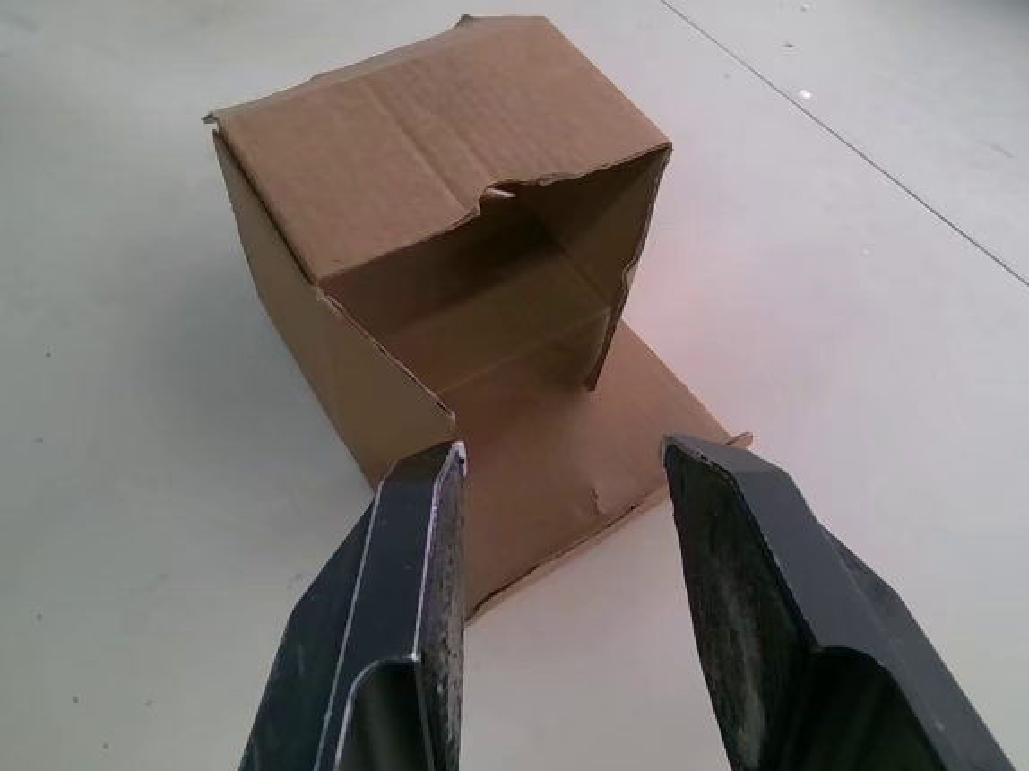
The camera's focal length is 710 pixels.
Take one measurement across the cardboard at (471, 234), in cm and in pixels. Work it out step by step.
Real span ≈ 14.5 cm
Edges: (368, 60), (635, 510)
Span in pixels = sqrt((635 - 368)^2 + (510 - 60)^2) = 523 px
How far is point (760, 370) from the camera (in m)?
0.23
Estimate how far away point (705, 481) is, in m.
0.08
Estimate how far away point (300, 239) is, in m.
0.16
